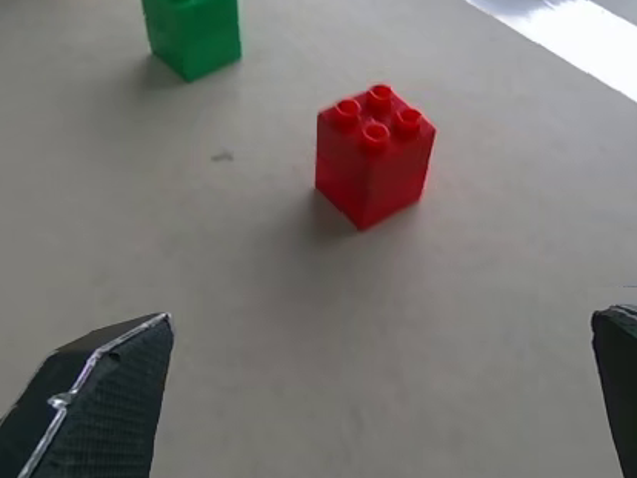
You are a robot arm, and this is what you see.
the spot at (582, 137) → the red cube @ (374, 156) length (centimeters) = 11
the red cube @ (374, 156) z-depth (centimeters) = 20
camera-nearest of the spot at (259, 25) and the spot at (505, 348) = spot at (505, 348)
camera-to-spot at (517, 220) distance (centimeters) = 22
